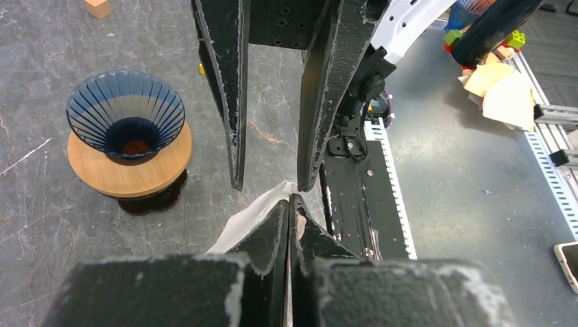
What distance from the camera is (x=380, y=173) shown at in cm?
48.3

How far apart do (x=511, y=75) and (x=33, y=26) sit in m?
0.861

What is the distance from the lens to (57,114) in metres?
0.408

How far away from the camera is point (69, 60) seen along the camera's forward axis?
44.7 centimetres

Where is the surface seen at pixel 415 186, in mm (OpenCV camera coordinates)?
(212, 39, 491)

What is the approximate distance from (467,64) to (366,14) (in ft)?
2.259

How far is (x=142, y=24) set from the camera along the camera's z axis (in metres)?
0.509

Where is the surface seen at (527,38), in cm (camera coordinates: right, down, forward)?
(197.8, -103.4, 240.6)

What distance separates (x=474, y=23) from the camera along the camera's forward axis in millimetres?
613

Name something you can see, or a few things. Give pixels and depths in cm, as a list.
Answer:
- dripper (126, 115): 32.0 cm
- bench (40, 205): 35.5 cm

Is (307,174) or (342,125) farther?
(342,125)

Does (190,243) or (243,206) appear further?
(243,206)

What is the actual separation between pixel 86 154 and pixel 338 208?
1.057 ft

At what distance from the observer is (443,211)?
0.483 meters

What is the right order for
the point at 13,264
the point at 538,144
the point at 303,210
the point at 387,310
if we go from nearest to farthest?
1. the point at 387,310
2. the point at 303,210
3. the point at 13,264
4. the point at 538,144

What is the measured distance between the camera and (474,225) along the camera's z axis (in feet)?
1.592

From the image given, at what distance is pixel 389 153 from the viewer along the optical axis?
508 mm

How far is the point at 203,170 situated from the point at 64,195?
0.168 metres
